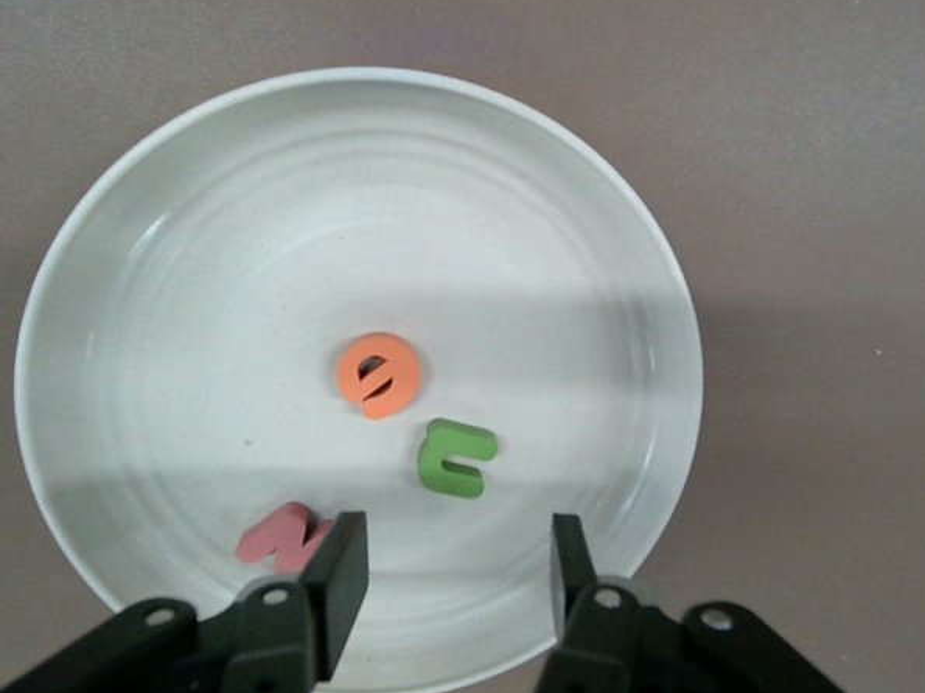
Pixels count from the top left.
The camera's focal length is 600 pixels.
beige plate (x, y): (187, 264)
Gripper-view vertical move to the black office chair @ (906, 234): Black office chair not found
